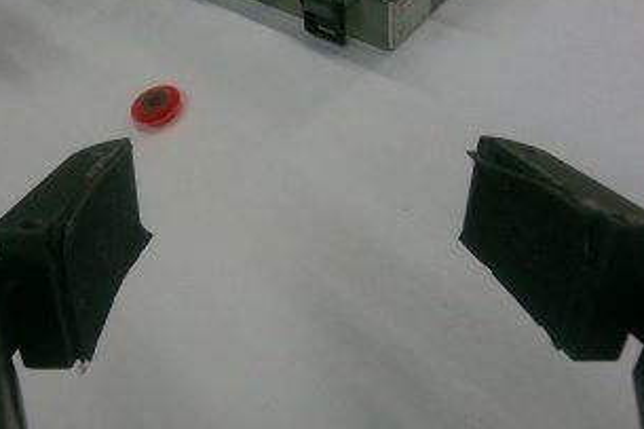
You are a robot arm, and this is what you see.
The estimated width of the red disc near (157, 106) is 2.9 centimetres.
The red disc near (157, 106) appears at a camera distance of 25.0 centimetres.
